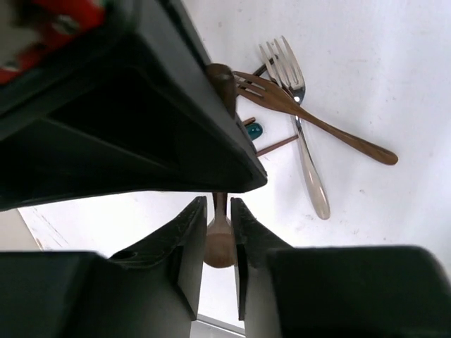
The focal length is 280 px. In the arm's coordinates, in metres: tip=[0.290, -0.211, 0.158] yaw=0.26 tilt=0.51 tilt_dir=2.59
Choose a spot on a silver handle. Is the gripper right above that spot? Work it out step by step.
Silver handle: at (317, 193)
Going straight down, the gripper lands at: (275, 119)
Error right in the picture ≈ 0.050 m
Error up in the picture ≈ -0.076 m
Picture right, in the arm's axes = (cos(yaw), sin(yaw)) = (cos(0.26), sin(0.26)) = (0.966, 0.257)
Picture up, in the arm's axes = (-sin(yaw), cos(yaw)) = (-0.257, 0.966)
Move = error right × picture right + error up × picture up = 0.050 × (0.966, 0.257) + (-0.076) × (-0.257, 0.966) = (0.068, -0.061) m
Target = tip + move = (0.290, -0.211) + (0.068, -0.061) = (0.358, -0.272) m
Distance to move = √(0.068² + (-0.061)²) = 0.091 m
Lined up (within 0.02 m)? 0.091 ≥ 0.02, so no
